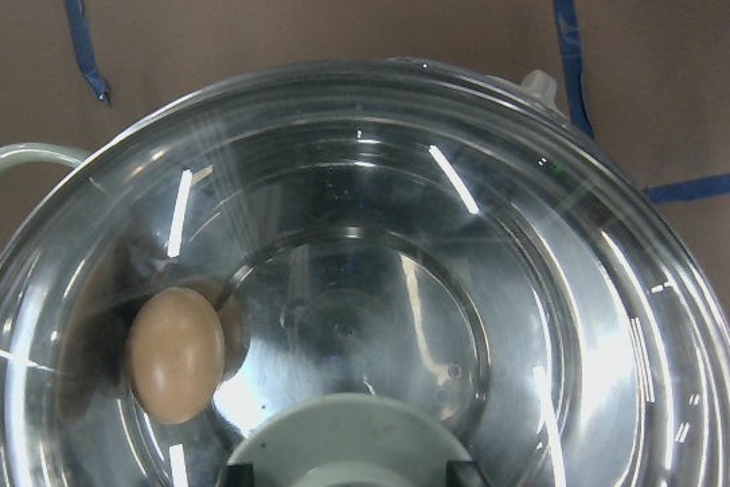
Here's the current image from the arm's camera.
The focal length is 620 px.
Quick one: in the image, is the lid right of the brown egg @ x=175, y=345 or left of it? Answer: Right.
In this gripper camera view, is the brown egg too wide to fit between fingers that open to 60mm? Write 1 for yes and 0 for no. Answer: 0
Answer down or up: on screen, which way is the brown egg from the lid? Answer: Down.
